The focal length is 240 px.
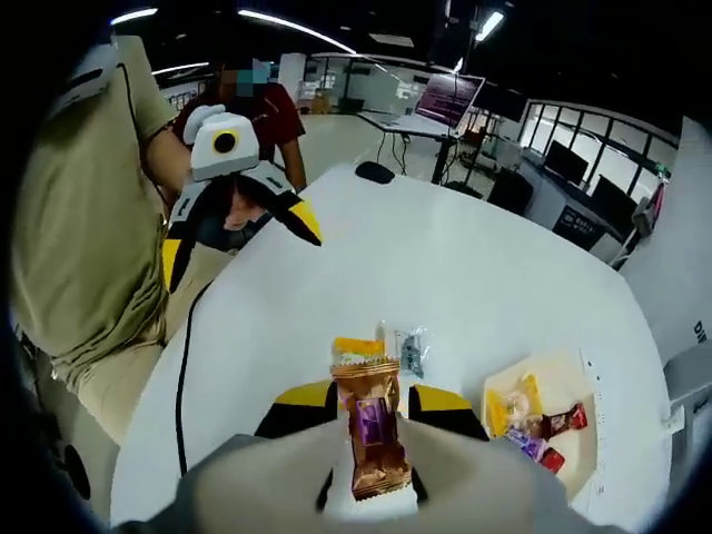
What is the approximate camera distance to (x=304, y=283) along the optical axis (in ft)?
0.93

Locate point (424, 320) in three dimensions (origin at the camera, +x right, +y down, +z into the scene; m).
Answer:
(0.065, 0.051, 0.269)

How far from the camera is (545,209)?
5.415 ft

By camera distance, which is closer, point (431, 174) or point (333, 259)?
point (333, 259)

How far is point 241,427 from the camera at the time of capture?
0.503 feet

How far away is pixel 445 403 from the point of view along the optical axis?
3.31 inches

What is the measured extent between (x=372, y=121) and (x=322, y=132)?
3.79 meters

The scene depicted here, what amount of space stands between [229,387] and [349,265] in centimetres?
21.3

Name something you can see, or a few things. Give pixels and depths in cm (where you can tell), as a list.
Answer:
- tray (580, 375)
- wrapped snack (374, 436): 10.3 cm

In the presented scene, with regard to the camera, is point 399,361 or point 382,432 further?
point 399,361

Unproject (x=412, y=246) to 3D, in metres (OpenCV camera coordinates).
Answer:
(0.068, -0.049, 0.366)

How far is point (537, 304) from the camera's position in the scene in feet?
1.05

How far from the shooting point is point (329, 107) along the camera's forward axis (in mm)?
4330

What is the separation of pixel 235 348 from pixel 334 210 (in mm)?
291

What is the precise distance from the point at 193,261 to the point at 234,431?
0.31 metres

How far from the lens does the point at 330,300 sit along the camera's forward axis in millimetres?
270

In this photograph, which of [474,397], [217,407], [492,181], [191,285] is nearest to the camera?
[217,407]

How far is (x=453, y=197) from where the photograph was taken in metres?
0.55
